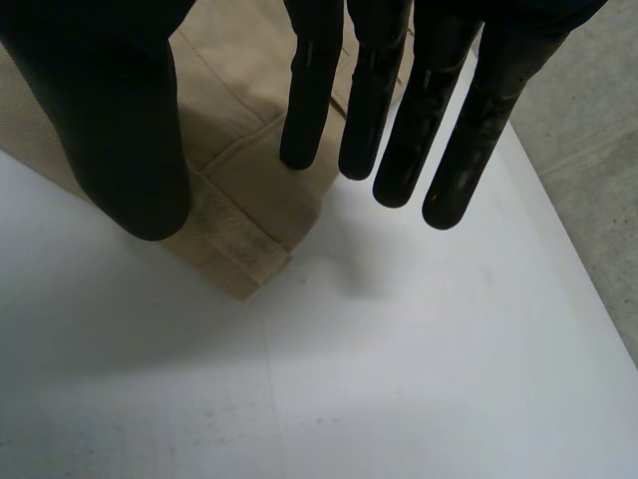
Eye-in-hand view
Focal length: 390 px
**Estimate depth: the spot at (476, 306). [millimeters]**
234

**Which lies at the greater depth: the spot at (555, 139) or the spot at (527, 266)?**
spot at (555, 139)

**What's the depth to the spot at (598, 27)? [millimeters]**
556

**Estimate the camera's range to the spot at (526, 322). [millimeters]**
280

